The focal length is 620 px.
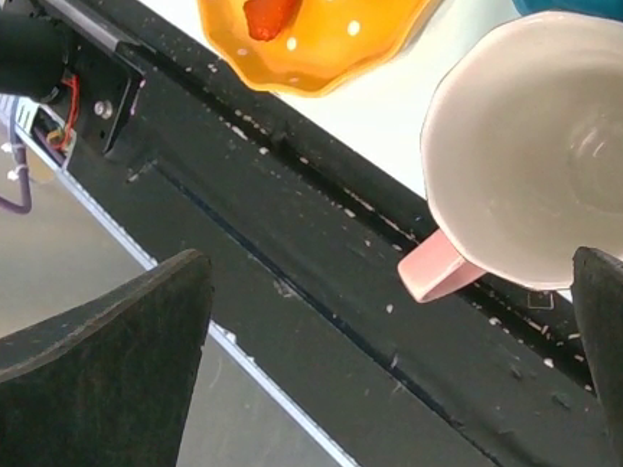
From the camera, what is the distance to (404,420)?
338mm

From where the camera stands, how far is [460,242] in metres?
0.19

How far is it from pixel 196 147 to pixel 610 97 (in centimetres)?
28.3

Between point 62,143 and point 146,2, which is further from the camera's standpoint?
point 62,143

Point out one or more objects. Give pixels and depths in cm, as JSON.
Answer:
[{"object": "mug", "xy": [558, 150], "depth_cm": 25.2}]

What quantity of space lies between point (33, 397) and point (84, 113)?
459mm

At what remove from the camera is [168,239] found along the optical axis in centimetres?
45.4

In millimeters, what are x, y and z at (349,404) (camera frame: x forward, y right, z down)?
(360, 23, 97)

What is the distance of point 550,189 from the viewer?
24.7 centimetres

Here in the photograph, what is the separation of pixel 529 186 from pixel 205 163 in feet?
0.83

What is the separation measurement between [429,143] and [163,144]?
0.972 feet

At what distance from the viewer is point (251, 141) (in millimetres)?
405

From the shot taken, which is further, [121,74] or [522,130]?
[121,74]

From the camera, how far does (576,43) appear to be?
0.609ft

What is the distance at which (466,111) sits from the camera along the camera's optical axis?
201mm

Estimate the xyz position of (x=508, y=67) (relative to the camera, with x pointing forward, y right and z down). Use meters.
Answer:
(0.196, 0.065, -0.055)

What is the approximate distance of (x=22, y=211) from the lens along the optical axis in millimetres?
579
